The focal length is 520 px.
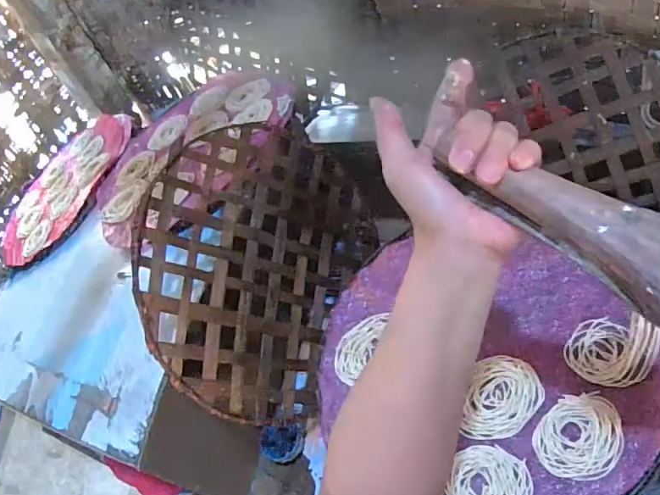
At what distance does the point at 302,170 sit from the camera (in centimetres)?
73.7

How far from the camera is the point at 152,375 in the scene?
57.7cm

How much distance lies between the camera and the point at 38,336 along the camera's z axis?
73.2 centimetres

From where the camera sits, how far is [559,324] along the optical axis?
453mm

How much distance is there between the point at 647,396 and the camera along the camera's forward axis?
37.2 cm

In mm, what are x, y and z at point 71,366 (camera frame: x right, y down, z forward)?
(-371, 140, 650)

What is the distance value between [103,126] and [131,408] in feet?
2.198

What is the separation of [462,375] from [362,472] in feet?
0.296

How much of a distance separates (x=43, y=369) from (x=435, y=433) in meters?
0.629

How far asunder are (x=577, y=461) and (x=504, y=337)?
0.140m

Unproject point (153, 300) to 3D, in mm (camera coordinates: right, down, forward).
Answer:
(-201, 50, 559)

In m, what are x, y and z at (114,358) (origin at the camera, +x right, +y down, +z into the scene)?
(-0.285, 0.124, 0.622)

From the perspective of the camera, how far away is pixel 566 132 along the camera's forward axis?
625 mm

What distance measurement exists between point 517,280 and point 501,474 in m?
0.195

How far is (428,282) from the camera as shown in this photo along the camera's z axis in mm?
302

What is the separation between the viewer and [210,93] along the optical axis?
0.890 meters

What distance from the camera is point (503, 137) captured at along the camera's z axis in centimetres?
28.1
